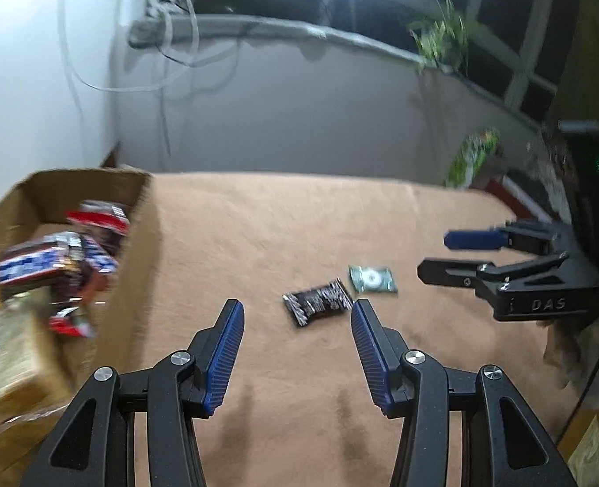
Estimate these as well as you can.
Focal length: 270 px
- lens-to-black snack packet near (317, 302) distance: 20.6 cm
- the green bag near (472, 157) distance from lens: 77.8 cm
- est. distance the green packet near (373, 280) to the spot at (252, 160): 59.3 cm
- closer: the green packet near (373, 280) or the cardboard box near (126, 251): the cardboard box
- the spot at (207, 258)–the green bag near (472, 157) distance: 93.7 cm
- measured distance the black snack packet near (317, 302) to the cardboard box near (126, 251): 14.1 cm
